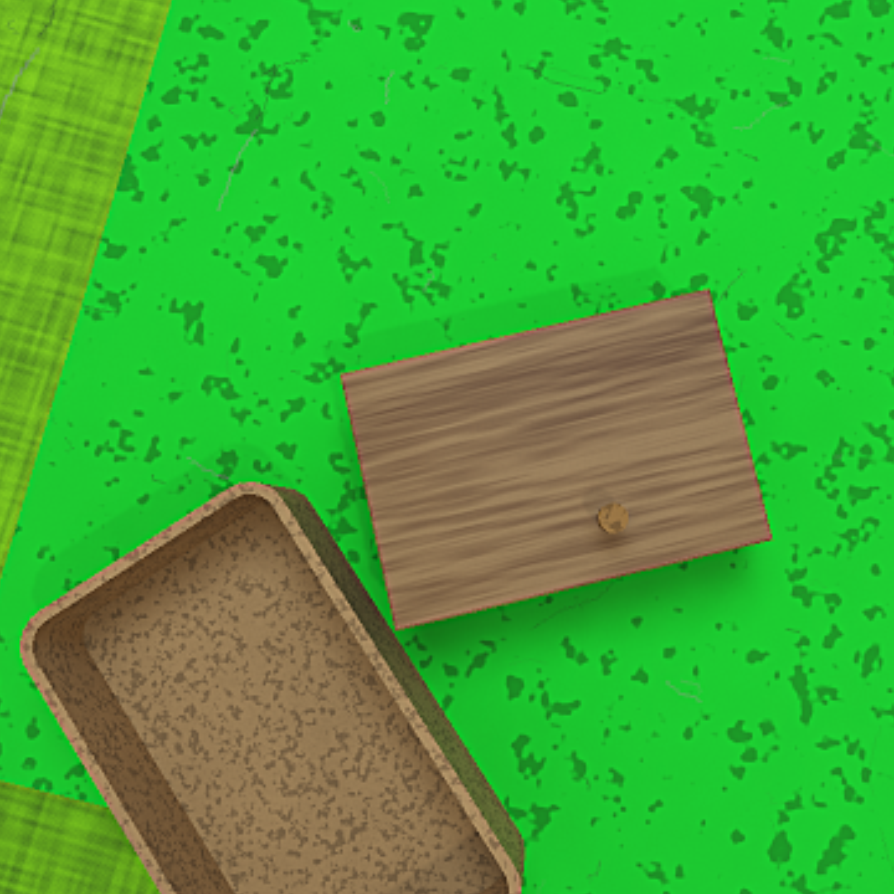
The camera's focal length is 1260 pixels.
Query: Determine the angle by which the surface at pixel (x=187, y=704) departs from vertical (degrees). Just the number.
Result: 90
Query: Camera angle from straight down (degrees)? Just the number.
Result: 6
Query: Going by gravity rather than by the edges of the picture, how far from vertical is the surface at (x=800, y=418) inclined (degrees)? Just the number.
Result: 90
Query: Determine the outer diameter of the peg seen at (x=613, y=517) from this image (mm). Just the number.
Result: 6
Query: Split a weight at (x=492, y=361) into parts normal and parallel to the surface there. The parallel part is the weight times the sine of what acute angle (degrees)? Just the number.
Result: 0
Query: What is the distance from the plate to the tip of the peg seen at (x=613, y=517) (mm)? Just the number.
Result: 11
